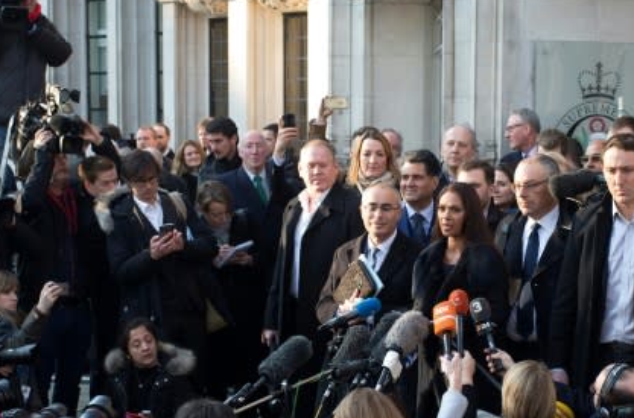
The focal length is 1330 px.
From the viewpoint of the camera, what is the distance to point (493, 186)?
731cm

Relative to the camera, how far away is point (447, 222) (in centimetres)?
586

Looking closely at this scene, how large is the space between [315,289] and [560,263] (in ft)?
4.92

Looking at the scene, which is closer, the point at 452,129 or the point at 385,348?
the point at 385,348

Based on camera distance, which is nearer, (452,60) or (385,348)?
(385,348)

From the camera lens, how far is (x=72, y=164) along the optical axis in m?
7.58

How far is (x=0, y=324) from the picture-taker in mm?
6150

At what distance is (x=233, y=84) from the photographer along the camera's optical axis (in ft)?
51.0

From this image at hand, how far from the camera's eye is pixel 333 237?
704cm

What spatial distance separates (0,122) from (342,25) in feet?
17.0

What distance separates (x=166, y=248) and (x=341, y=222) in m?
0.95

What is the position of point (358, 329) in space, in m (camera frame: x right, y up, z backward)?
(0.17, -0.49, -5.40)

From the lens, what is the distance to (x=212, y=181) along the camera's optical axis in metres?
7.71

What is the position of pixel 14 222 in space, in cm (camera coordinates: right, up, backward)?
(-157, -7, -691)

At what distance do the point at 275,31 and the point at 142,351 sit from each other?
9.65m

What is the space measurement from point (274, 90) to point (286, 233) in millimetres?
8512

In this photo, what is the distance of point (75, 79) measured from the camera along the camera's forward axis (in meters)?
19.5

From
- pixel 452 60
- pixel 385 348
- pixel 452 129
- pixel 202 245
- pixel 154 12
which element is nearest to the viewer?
pixel 385 348

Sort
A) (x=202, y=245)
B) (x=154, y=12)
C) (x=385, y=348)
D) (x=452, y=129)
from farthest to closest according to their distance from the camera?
(x=154, y=12)
(x=452, y=129)
(x=202, y=245)
(x=385, y=348)

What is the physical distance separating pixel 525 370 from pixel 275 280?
274 centimetres

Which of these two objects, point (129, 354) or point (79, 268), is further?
point (79, 268)

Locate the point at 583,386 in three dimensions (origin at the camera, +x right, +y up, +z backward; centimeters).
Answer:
(110, -73, -548)

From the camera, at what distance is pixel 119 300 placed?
754 centimetres
